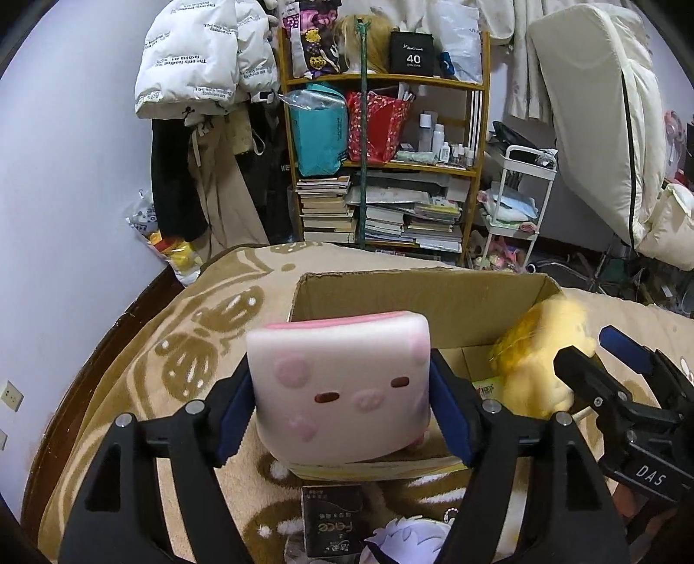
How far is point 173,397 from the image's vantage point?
0.252 m

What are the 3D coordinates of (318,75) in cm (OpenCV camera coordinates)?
(-8.2, -69.1, 69.2)

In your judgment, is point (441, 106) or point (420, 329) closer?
point (420, 329)

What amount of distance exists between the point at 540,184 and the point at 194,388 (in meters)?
1.450

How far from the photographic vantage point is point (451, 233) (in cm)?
101.3

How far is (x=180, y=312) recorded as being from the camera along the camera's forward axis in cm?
36.6

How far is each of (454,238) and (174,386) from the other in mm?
1045

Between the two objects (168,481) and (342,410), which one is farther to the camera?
(168,481)

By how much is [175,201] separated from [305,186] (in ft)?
1.563

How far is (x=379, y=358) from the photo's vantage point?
0.091 meters

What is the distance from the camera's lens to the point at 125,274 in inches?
31.90

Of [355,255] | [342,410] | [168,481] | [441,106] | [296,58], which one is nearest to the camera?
[342,410]

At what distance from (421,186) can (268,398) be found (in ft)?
3.345

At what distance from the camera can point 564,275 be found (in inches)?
38.12

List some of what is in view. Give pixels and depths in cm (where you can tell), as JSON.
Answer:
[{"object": "open cardboard box", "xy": [417, 295], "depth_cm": 22.9}, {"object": "beige patterned blanket", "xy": [208, 339], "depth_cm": 31.7}, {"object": "white-and-pink pig cushion", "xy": [343, 386], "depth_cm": 9.1}, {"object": "cluttered bookshelf", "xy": [386, 165], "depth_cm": 86.0}, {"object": "white-purple plush", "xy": [408, 538]}, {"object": "white trolley", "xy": [521, 204], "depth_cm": 76.5}]

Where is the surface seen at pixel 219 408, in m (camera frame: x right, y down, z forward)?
(-0.039, 0.040, 0.071)

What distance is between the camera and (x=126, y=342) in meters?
0.821

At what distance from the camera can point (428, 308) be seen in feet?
0.782
